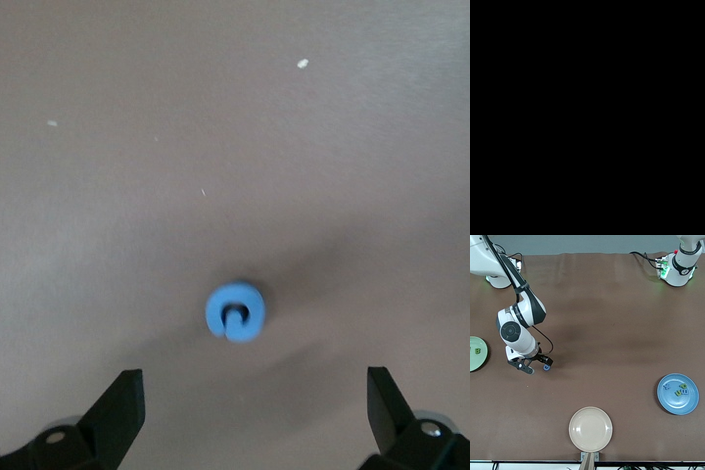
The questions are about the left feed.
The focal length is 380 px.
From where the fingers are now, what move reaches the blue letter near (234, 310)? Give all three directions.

0.5 inches left; 0.6 inches up; 1.6 inches forward.

